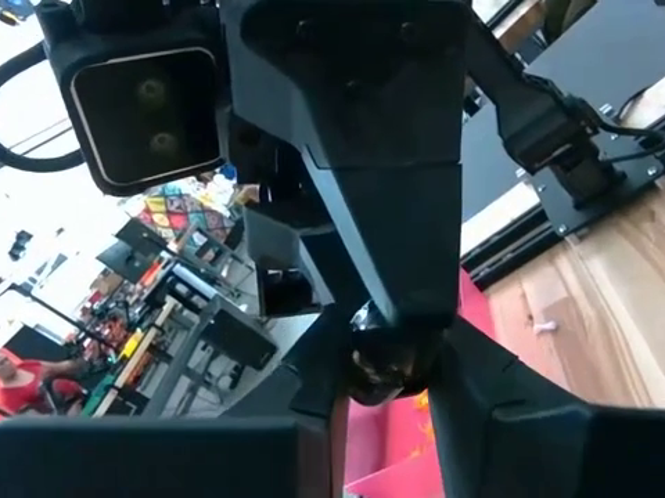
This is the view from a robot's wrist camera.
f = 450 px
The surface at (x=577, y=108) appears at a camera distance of 18in.
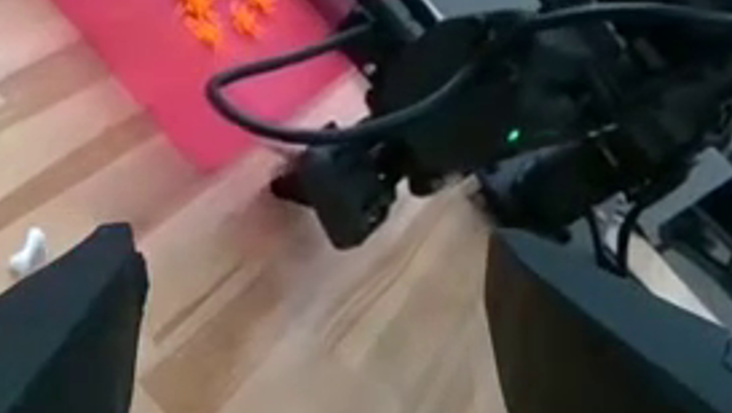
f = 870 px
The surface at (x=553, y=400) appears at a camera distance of 4in.
